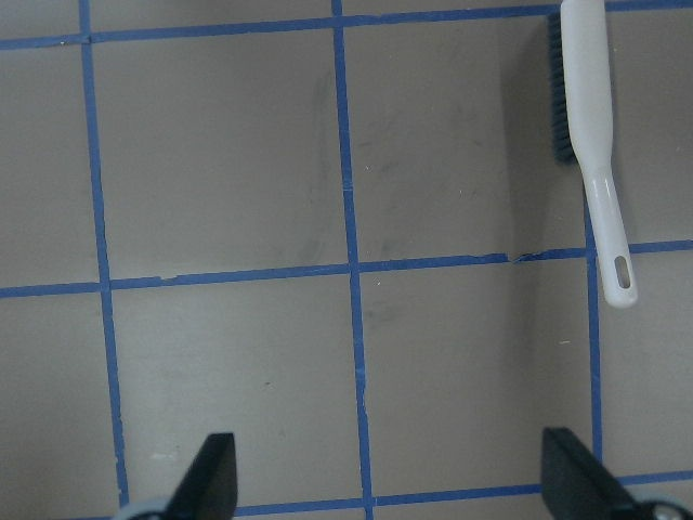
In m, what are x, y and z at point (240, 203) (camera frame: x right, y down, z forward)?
(-0.110, -0.053, 0.491)

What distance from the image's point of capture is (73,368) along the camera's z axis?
0.496 meters

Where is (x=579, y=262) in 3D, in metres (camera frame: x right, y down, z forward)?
(0.228, 0.006, 0.502)

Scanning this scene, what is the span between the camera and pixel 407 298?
1.642ft

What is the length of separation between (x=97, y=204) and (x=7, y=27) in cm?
18.8

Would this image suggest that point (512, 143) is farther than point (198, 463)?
Yes

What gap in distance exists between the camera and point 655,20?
491 millimetres

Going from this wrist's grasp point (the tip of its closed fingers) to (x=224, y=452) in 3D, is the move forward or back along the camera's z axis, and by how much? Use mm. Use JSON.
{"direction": "back", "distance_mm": 28}

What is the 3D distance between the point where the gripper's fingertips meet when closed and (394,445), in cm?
37.4

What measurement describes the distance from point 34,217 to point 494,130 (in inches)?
18.05

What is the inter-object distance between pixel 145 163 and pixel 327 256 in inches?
7.82

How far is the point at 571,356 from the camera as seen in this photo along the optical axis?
507 mm

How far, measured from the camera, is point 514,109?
49.3 cm

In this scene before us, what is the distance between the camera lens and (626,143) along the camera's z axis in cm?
49.7

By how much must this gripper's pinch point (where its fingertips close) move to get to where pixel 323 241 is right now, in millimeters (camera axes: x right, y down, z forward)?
(-40, -75, 336)

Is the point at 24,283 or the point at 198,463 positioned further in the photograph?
the point at 24,283

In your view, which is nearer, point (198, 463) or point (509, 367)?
point (198, 463)

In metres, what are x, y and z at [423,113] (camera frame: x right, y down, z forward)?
(0.069, -0.141, 0.491)

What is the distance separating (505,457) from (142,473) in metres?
0.368

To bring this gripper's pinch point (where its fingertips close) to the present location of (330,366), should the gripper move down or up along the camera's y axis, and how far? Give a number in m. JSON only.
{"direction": "down", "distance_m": 0.050}

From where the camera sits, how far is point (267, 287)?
1.629 feet

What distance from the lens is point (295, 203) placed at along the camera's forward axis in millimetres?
493

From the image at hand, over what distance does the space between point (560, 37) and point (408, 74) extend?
153mm

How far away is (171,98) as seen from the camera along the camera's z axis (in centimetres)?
48.4
